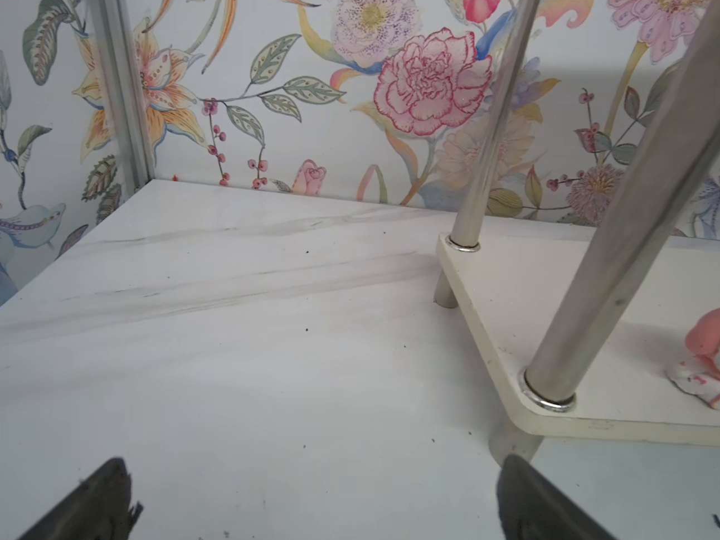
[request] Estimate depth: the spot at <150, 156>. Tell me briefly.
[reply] From where the picture was taken, the spot at <150, 156> is about 576 mm away.
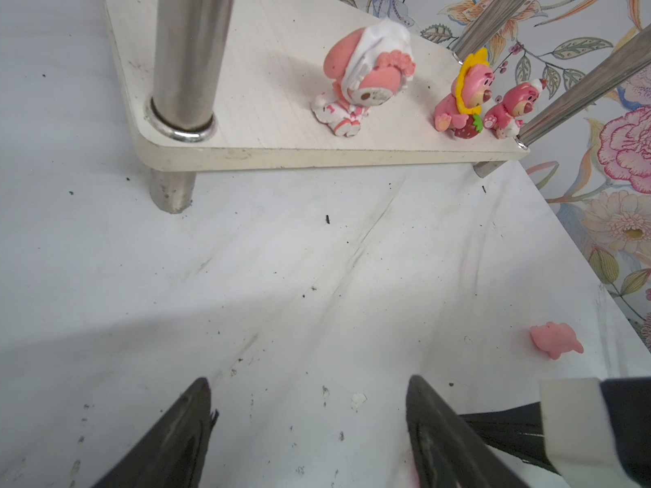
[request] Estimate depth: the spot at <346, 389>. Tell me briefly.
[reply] From where the picture was taken, the spot at <346, 389> is about 181 mm away.
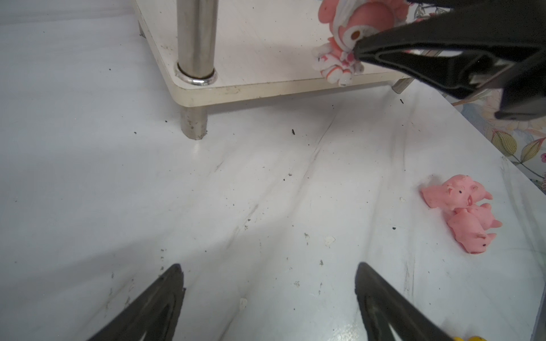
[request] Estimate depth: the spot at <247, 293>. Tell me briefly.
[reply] From where the picture was taken, the spot at <247, 293> is about 143 mm away.
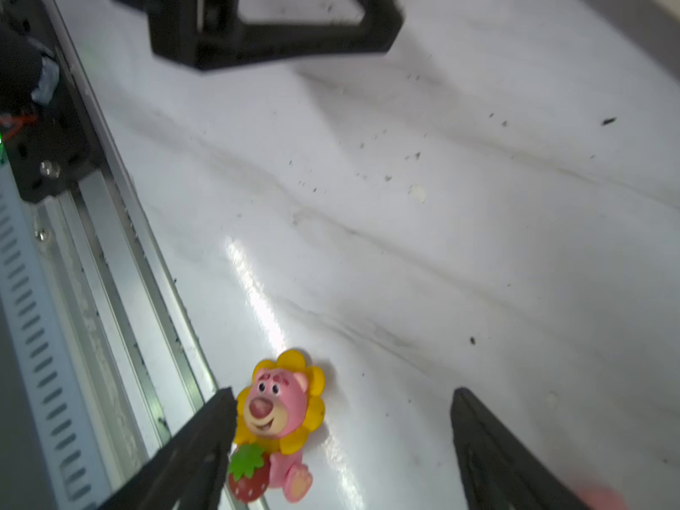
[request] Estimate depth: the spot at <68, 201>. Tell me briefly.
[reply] From where the picture was taken, the spot at <68, 201> is about 231 mm away.
